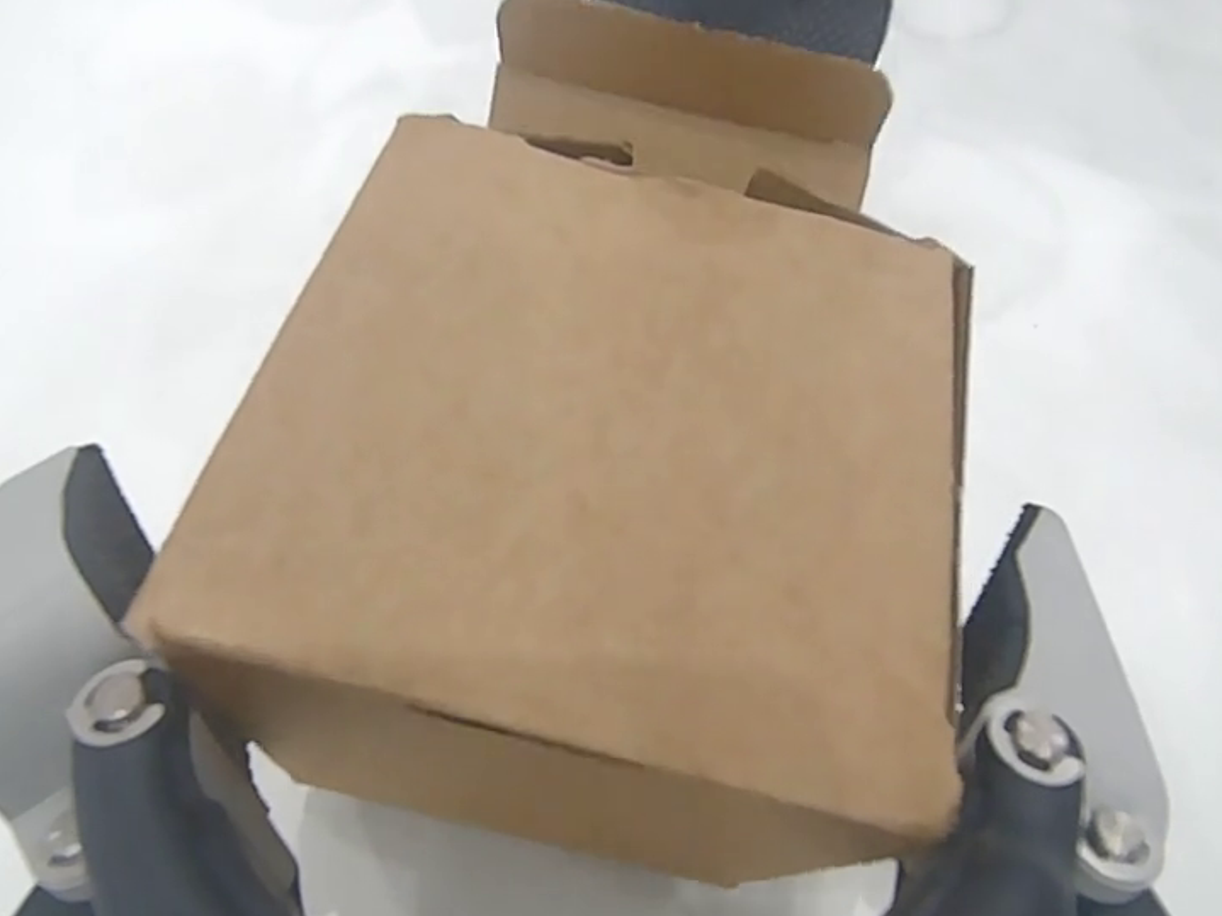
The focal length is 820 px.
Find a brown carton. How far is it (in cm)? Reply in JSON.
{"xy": [571, 524], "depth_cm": 8.6}
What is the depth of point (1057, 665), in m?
0.092
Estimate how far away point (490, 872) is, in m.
0.143
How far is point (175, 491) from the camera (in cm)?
17.6
